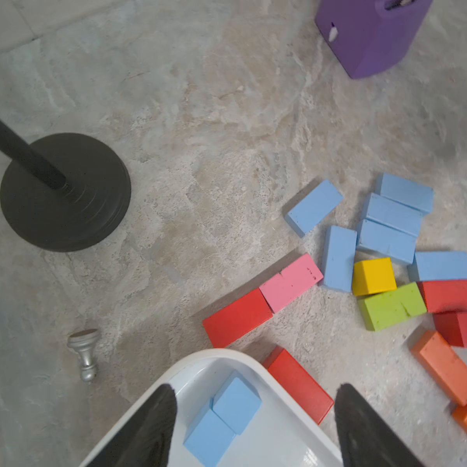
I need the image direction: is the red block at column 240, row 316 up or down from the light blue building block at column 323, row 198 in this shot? down
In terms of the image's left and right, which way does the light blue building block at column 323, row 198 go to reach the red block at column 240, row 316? left
